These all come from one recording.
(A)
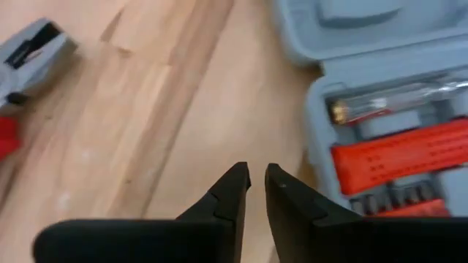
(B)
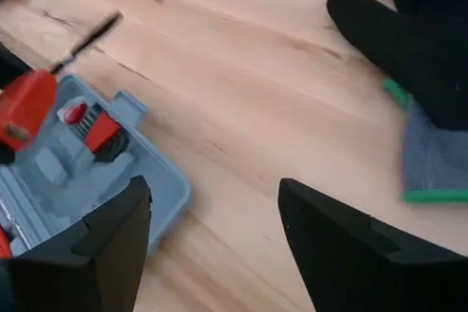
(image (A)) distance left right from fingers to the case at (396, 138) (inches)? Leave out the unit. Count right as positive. +2.8
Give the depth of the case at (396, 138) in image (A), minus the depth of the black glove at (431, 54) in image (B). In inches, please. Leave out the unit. -3.0
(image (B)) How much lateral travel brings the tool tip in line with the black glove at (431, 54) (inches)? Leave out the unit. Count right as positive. +5.7
